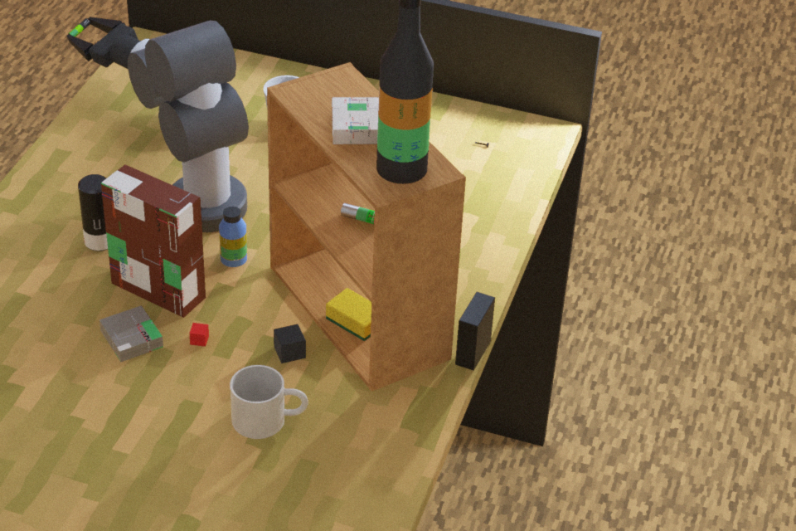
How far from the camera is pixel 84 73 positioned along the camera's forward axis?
4821 mm

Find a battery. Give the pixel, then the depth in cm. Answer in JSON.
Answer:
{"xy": [358, 213], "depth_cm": 257.7}

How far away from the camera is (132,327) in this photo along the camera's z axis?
262.4 cm

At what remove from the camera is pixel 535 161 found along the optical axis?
3.048 metres

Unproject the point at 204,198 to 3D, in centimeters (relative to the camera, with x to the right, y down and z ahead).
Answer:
(-34.1, -11.7, 283.7)

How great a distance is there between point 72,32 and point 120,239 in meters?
0.648

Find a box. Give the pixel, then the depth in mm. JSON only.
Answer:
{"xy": [154, 240], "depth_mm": 2607}

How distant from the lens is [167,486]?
2403 millimetres

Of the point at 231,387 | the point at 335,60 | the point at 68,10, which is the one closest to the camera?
the point at 231,387

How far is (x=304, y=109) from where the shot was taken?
250.4 centimetres

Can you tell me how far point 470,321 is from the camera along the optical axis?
8.386 feet

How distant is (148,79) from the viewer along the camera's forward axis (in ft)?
9.618

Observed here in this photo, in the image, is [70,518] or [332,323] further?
[332,323]

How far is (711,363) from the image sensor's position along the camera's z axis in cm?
396.9

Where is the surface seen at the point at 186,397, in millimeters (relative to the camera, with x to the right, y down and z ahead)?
(-334, 207, 2545)

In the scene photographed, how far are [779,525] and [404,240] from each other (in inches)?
62.10

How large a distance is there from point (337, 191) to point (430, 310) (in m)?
0.271

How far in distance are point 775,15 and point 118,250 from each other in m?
3.146

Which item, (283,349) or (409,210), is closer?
(409,210)
